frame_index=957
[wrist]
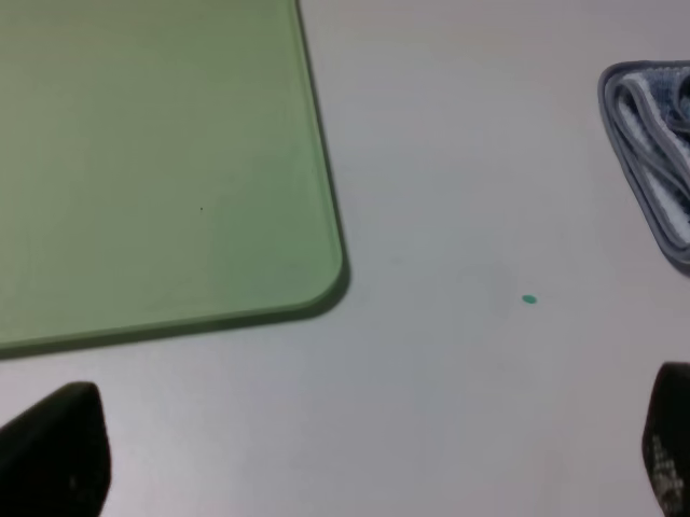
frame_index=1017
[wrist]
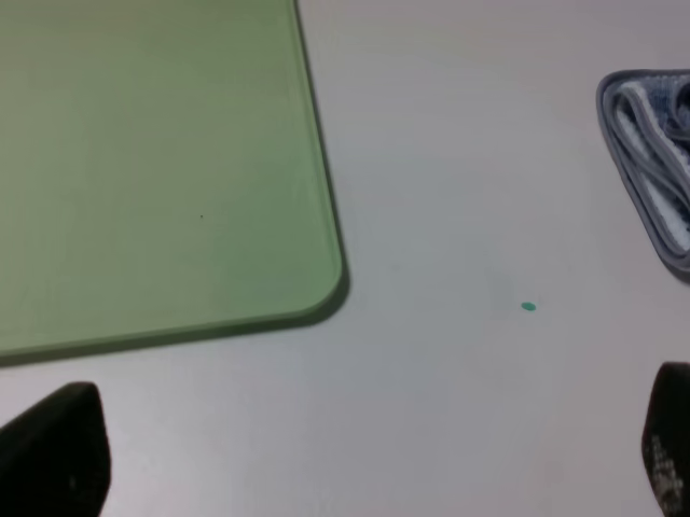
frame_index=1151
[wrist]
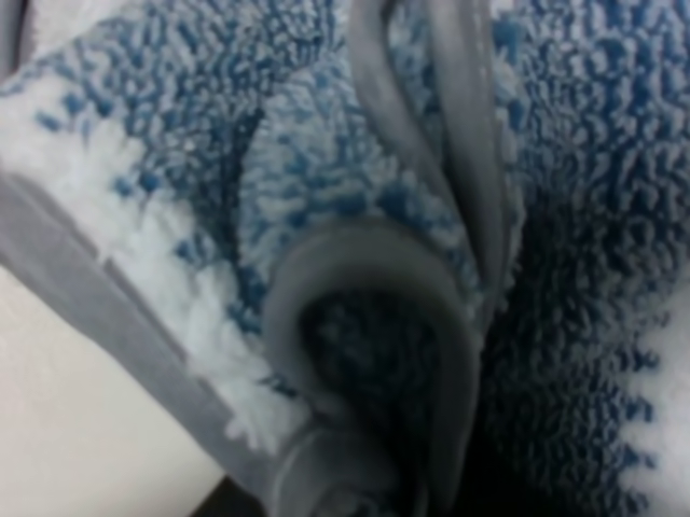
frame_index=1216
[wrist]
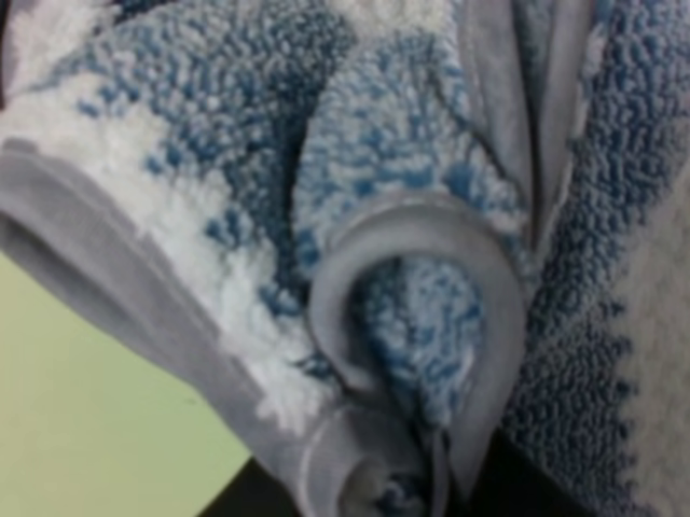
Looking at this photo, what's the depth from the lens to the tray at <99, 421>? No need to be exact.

~209 millimeters

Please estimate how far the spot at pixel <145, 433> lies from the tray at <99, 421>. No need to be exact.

~15 millimeters

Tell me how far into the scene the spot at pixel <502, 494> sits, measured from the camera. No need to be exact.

~82 millimeters

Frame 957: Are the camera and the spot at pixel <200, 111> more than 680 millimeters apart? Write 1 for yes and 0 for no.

0

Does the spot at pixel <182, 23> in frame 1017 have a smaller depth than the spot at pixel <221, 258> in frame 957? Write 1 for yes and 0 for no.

0

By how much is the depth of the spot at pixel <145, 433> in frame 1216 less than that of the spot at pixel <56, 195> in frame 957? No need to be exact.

218 millimeters

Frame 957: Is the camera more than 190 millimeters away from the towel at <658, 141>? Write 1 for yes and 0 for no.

1

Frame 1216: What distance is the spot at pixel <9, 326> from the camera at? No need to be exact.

~201 millimeters

